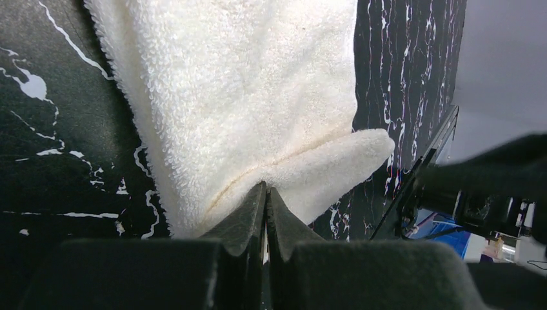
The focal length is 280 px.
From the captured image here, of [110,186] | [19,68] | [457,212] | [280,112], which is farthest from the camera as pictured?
[457,212]

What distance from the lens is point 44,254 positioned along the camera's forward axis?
0.289 feet

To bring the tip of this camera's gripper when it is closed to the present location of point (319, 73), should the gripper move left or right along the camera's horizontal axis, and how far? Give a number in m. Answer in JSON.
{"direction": "right", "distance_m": 0.031}

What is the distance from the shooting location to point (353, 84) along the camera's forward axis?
193 mm

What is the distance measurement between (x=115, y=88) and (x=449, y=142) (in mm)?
775

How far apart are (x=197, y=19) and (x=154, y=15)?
1.6cm

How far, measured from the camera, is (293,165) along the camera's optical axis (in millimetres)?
153

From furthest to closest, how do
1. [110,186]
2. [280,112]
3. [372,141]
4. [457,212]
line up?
1. [457,212]
2. [372,141]
3. [280,112]
4. [110,186]

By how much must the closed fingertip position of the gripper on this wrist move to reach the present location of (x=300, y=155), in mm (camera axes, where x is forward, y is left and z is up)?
(9, -20, 20)

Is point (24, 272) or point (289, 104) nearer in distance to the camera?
point (24, 272)

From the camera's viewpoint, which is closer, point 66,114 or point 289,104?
point 66,114

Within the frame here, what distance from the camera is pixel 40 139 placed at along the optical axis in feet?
0.267

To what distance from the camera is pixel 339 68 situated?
6.79 inches

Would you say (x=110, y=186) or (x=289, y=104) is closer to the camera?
(x=110, y=186)

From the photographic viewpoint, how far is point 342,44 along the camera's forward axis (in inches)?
6.56

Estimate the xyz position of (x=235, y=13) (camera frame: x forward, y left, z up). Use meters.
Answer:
(0.102, 0.012, 0.053)

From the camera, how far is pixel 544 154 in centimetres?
14.1

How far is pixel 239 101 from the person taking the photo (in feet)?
0.376

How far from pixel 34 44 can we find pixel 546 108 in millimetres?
783

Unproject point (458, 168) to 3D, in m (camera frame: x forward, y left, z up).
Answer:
(0.128, -0.088, -0.005)

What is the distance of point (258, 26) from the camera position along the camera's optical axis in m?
0.112

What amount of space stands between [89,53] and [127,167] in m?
0.040

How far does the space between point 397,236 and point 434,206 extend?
8.2cm

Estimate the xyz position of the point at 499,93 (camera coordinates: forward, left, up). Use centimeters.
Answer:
(58.4, -49.1, 13.7)

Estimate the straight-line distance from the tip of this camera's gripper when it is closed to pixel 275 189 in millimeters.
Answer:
11

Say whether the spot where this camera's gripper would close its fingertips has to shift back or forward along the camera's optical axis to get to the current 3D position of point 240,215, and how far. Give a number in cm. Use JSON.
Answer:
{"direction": "back", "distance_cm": 4.8}

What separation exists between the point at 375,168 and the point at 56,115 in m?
0.187
